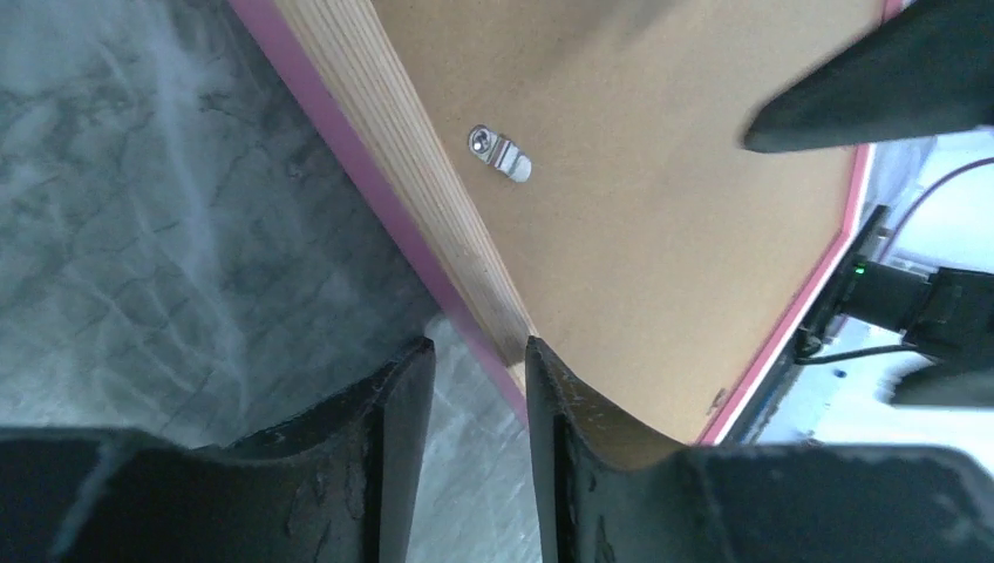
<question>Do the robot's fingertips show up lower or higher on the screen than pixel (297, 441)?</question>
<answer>Higher</answer>
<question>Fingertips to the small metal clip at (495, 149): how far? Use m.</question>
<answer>0.056 meters</answer>
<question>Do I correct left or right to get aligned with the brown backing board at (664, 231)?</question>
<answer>Right</answer>
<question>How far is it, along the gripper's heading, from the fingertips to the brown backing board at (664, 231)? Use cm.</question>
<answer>7.4 centimeters</answer>
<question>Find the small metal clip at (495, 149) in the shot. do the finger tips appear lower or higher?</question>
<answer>Lower</answer>
